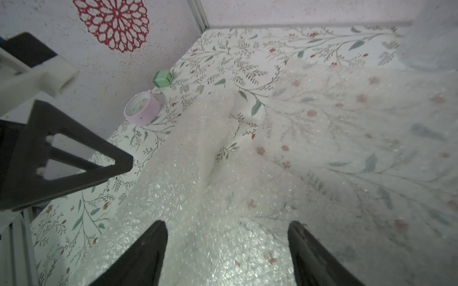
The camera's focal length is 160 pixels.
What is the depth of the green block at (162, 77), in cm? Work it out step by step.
Real span ≈ 5.9 cm
Endpoints: (152, 80), (173, 76)
Span in pixels = sqrt((173 - 152)^2 + (80 - 76)^2) = 21 px
Depth = focal length * real span / span in pixels = 160 * 5.9 / 21 = 45.0 cm
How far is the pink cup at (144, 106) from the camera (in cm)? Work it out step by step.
Real span ≈ 8.1 cm
Endpoints: (130, 121), (154, 97)
Span in pixels = sqrt((154 - 130)^2 + (121 - 97)^2) = 34 px
Depth = focal length * real span / span in pixels = 160 * 8.1 / 34 = 38.1 cm
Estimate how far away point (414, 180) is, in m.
0.184
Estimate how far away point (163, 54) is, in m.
0.549
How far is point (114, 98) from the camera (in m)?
0.481
